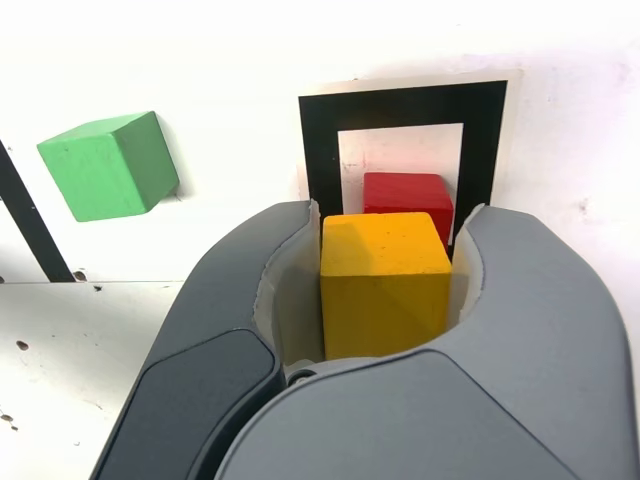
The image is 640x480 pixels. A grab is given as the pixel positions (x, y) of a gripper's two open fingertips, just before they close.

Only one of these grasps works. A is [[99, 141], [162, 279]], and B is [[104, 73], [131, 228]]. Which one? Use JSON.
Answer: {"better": "B", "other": "finger_hits_object"}

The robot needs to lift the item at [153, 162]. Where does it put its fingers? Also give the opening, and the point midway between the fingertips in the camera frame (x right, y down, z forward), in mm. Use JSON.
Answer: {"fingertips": [[51, 103], [191, 211]], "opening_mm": 85, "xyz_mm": [-101, -42, 204]}

